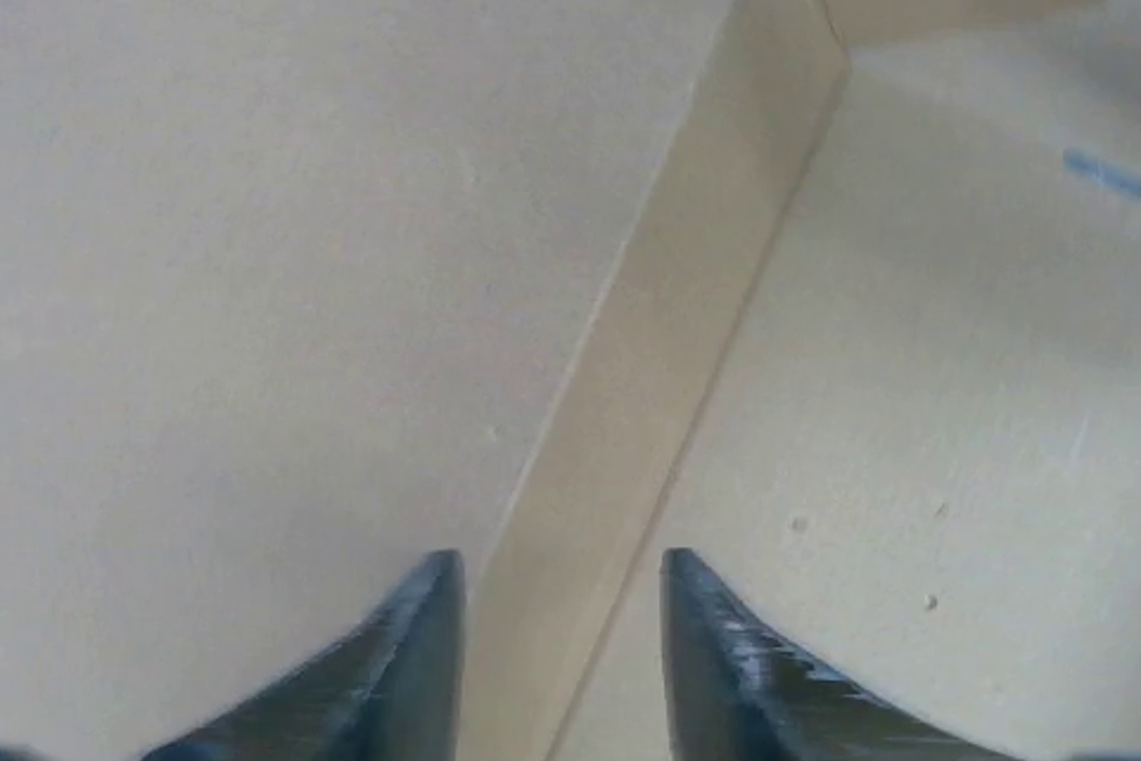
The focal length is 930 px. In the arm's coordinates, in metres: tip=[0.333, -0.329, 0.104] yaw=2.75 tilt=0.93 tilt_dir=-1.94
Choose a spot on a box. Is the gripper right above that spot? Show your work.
Box: at (959, 285)
Spot straight below the gripper: (560, 546)
Gap right in the image: about 0.098 m
Gap up in the image: about 0.063 m
Image right, in the arm's axes = (cos(yaw), sin(yaw)) = (cos(2.75), sin(2.75)) = (-0.924, 0.382)
Image up, in the arm's axes = (-sin(yaw), cos(yaw)) = (-0.382, -0.924)
Move = gap right * image right + gap up * image up = 0.098 * (-0.924, 0.382) + 0.063 * (-0.382, -0.924) = (-0.115, -0.021) m
Target = tip + move = (0.333, -0.329) + (-0.115, -0.021) = (0.218, -0.350) m
Distance to move = sqrt((-0.115)^2 + (-0.021)^2) = 0.117 m
Lined up (within 0.02 m)? 0.117 >= 0.02, so no
